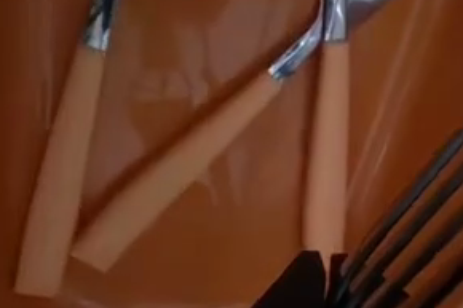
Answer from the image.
true width of the handle at column 48, row 235: 1.6 cm.
viewer distance to the handle at column 48, row 235: 20.1 cm.
